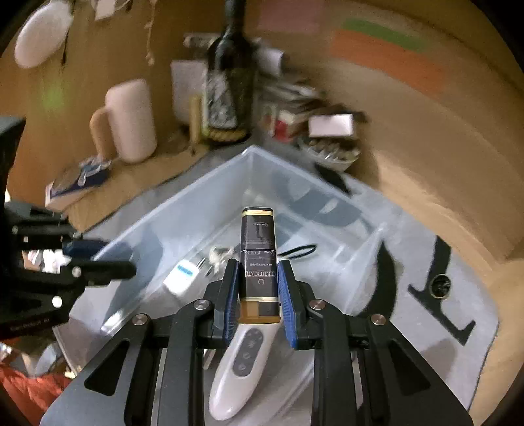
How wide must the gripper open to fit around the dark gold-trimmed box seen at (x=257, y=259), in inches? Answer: 0.8 inches
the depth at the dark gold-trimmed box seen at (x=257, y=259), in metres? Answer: 0.118 metres
